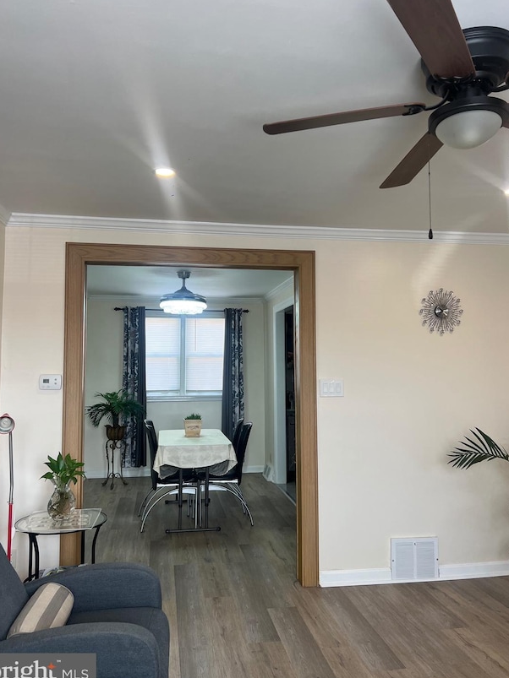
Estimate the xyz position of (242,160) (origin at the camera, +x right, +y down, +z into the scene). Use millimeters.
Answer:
(-59, -861, 2462)

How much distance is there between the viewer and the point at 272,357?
22.7 ft

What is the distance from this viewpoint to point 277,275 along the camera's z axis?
5716 millimetres

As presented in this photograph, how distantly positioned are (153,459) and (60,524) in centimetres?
215

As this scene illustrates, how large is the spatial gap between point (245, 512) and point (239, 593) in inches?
75.7

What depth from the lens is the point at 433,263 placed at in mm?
3834

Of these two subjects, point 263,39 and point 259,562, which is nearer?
point 263,39

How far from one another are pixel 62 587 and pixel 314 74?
2.19 m

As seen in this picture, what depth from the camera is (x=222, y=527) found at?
4.90 metres

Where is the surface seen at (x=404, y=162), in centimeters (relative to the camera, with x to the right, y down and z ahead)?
(57, -68, 196)

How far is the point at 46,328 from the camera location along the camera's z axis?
332cm

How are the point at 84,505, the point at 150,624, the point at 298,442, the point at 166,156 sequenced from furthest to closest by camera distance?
the point at 84,505 > the point at 298,442 > the point at 166,156 > the point at 150,624

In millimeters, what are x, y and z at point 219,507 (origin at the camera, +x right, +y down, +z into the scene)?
(-384, 1846, 5626)

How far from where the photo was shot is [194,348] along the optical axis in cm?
755

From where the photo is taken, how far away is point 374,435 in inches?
145

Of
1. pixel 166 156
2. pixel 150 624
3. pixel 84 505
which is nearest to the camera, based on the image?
pixel 150 624

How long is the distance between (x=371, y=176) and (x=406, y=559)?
8.67ft

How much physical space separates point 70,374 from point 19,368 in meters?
0.32

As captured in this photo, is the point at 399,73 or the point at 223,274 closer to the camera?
the point at 399,73

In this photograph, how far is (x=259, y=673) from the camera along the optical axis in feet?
8.33

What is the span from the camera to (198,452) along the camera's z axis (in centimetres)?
487

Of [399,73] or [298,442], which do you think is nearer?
[399,73]

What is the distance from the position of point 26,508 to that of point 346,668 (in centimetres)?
209
